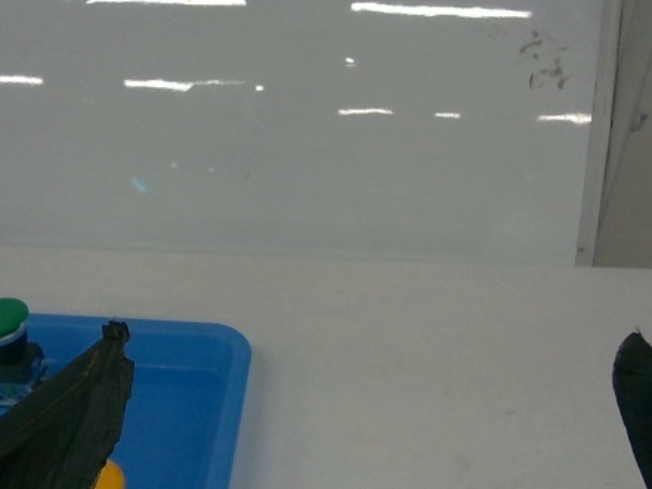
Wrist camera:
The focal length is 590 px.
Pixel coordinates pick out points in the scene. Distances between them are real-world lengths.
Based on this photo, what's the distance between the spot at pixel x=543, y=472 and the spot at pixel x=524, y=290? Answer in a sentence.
It comes to 22.2 cm.

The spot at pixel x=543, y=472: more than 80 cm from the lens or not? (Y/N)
N.

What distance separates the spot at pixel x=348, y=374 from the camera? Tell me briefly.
Roughly 48.2 cm from the viewpoint.

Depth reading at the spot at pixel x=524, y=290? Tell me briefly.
Close to 60.0 cm.

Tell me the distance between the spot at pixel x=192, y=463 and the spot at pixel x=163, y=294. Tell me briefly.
About 20.1 cm.

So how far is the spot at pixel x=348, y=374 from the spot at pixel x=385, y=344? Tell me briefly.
5.1 cm

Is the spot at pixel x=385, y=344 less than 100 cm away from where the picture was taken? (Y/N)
Y.

